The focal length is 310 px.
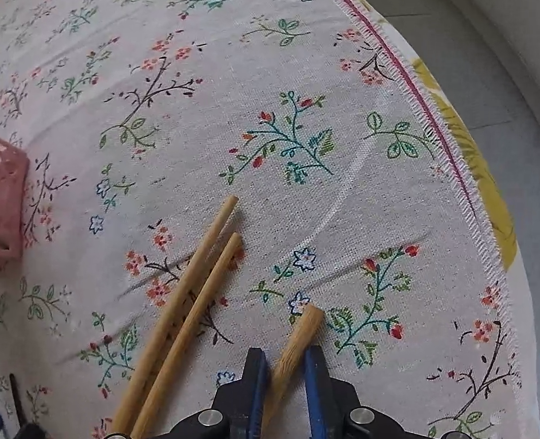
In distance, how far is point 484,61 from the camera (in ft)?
1.618

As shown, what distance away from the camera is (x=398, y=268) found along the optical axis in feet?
0.386

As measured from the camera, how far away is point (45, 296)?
0.429 feet

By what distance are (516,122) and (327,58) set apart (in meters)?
0.569

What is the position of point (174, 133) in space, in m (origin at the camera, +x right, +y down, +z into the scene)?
(-0.045, -0.042, 0.141)

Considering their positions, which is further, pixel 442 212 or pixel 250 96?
pixel 250 96

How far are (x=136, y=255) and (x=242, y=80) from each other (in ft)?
0.313

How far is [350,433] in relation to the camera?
0.066 m

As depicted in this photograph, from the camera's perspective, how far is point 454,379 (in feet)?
0.342

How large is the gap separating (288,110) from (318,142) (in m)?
0.021

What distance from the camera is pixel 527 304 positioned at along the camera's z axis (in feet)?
0.365

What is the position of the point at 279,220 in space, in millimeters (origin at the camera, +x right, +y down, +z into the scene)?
(4, 0, 127)

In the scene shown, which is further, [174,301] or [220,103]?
[220,103]

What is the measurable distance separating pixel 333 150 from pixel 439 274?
0.068 meters

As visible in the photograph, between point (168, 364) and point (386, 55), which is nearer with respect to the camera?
point (168, 364)

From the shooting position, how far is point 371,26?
0.143 meters

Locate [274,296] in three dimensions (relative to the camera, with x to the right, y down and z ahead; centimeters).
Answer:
(0.2, 3.0, 12.1)

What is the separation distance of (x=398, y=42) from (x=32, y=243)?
0.225 meters

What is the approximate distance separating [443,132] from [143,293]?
0.501ft

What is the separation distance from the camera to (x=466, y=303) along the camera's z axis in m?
0.109

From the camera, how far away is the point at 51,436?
0.115m
